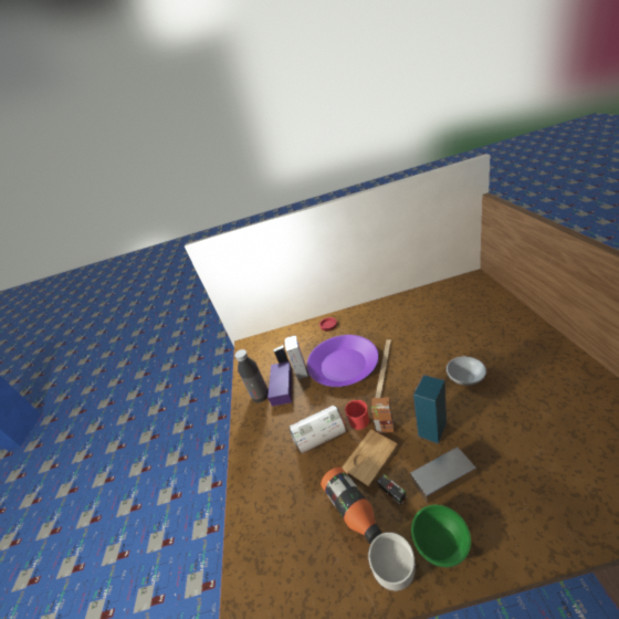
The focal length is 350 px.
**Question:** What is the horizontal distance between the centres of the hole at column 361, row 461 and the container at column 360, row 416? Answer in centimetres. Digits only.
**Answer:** 11

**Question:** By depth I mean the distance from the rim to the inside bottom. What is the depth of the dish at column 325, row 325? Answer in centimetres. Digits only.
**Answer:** 1

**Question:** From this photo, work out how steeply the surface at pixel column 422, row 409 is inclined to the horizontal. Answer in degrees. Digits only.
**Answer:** 90

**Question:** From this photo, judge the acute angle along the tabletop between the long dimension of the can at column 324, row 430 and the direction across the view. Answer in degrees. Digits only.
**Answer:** 20

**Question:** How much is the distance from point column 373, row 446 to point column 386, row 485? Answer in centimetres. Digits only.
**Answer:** 10

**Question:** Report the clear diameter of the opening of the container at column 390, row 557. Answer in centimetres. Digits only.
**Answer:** 7

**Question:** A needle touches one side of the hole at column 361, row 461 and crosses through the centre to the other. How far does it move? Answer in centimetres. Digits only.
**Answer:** 3

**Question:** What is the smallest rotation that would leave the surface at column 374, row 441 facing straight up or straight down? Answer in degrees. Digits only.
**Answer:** 0

